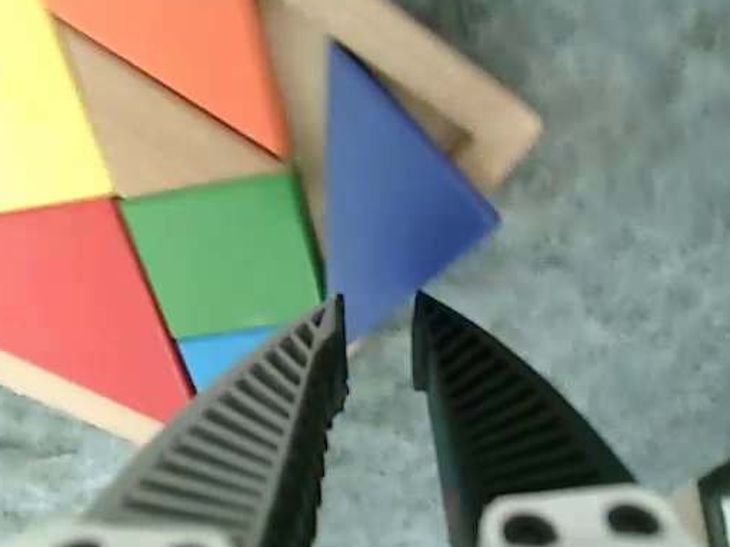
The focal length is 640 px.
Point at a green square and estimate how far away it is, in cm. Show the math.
Pixel: (225, 247)
Endpoints: (146, 272), (313, 242)
Span in pixels = sqrt((313 - 146)**2 + (272 - 242)**2) = 170 px
Physical span ~ 3.6 cm
Distance = focal length * physical span / span in pixels = 640 * 3.6 / 170 = 13.6 cm
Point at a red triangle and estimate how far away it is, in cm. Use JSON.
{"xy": [53, 290], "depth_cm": 13.9}
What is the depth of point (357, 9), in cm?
11.5
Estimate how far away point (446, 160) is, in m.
0.12
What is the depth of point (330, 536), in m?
0.19
